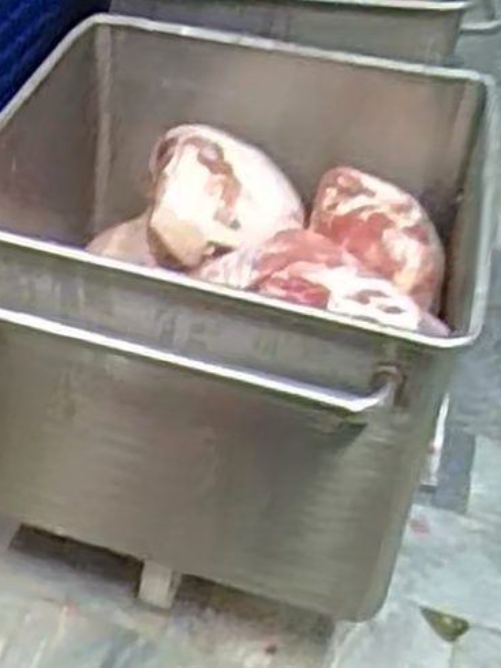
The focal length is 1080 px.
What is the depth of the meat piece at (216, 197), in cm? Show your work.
Opposite edges: (146, 211), (305, 211)
Real span ≈ 23.0 cm
Span in the image = 305 - 146 = 159 px
Distance = focal length * real span / span in the image = 1080 * 23.0 / 159 = 156.2 cm
